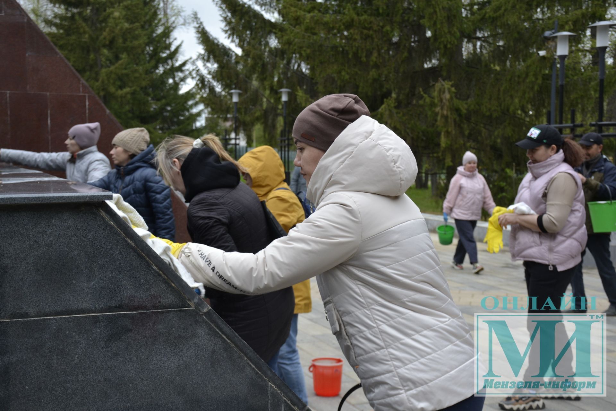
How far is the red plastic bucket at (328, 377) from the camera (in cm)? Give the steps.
Opposite edges: (325, 357), (325, 396)
Physical size ≈ 28.3 cm
Size in pixels = 396 - 357 = 39 px
Focal length ≈ 600 px
Depth = focal length * physical size / size in pixels = 600 * 28.3 / 39 = 435.4 cm
